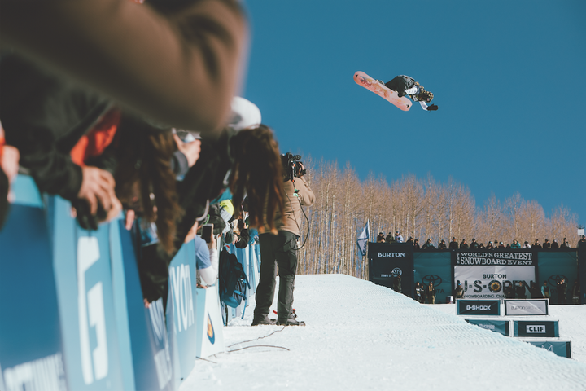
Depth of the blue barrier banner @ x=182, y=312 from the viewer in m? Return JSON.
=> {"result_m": 4.96}
